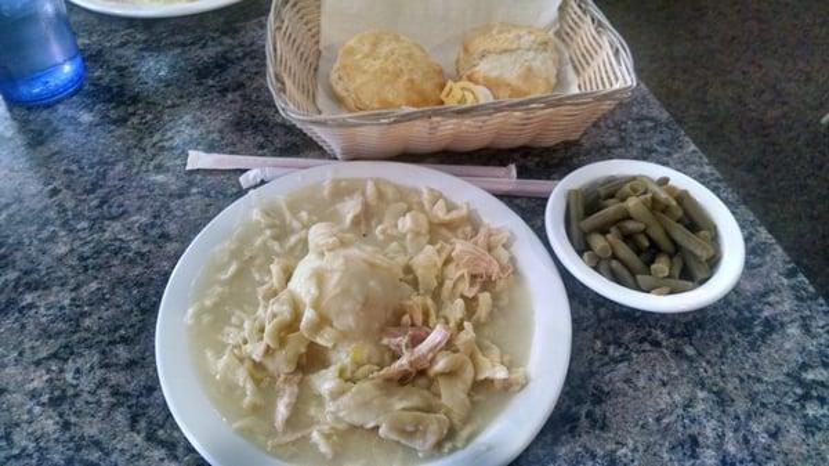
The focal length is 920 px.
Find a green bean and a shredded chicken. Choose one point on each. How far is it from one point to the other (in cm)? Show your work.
Green bean: pixel (663, 282), depth ~ 50.8 cm
Shredded chicken: pixel (417, 356), depth ~ 47.7 cm
Difference in the image plane ~ 14.1 cm
Depth difference = 50.8 - 47.7 = 3.1 cm
Straight-line distance = sqrt(difference in the image plane**2 + depth difference**2) = sqrt(14.1**2 + 3.1**2) = 14.4 cm
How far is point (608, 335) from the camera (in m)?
0.519
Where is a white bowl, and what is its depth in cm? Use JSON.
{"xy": [627, 295], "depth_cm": 49.0}
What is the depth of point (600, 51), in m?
0.618
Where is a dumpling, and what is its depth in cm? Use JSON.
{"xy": [348, 284], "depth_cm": 48.7}
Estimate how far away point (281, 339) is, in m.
0.482
